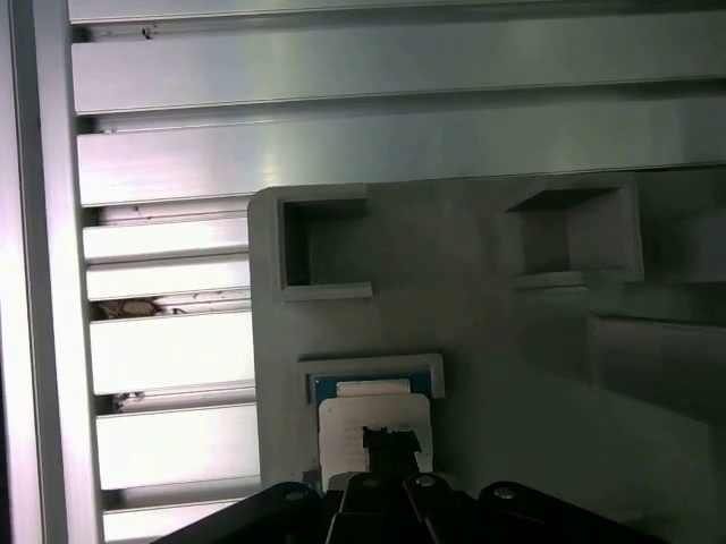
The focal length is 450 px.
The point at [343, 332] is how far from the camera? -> 0.186m
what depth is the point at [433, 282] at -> 0.188m
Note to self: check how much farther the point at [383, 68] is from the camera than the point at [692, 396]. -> 0.057m
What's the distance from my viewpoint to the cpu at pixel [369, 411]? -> 0.171m
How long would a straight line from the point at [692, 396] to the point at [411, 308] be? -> 0.099m
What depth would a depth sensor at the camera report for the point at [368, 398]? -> 0.172m
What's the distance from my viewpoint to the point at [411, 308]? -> 0.188m
